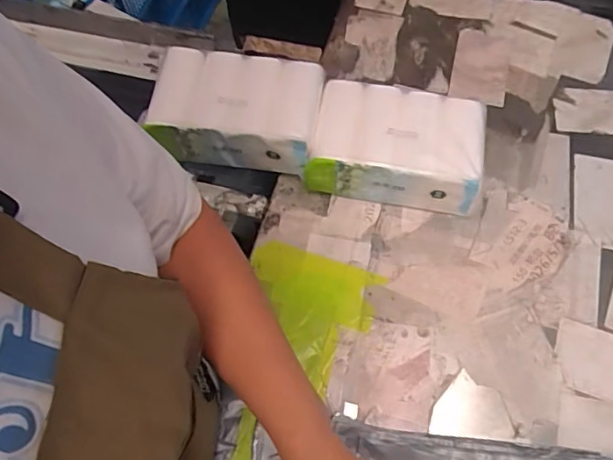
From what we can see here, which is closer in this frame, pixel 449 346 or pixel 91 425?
pixel 91 425

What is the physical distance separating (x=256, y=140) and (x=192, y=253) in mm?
269

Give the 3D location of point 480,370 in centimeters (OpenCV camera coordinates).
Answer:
(19.3, 15.5, 58.2)

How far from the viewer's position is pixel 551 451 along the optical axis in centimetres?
53.1

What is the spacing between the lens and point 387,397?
0.567 metres

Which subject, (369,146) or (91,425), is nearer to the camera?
(91,425)

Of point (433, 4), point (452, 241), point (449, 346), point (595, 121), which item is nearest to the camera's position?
point (449, 346)

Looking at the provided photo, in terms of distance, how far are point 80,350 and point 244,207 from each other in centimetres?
43.6

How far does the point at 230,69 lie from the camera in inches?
27.22

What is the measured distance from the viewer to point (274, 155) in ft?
2.171

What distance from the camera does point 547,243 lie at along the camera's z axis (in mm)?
651

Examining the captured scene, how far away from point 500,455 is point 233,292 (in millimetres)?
331

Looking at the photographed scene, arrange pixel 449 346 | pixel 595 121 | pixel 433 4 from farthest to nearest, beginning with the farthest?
pixel 433 4 → pixel 595 121 → pixel 449 346

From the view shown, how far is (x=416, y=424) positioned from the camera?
1.819 feet

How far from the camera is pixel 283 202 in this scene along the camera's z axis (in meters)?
0.689

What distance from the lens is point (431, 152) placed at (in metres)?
0.623

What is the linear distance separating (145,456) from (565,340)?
0.486 metres

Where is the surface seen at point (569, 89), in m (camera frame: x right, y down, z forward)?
(0.397, -0.213, 0.792)

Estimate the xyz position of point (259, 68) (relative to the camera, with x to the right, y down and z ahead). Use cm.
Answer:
(-6.2, -21.0, 68.6)

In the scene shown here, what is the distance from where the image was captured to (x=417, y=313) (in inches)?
23.97

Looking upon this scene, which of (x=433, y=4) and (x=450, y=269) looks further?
(x=433, y=4)

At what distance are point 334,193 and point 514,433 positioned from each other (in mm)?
346
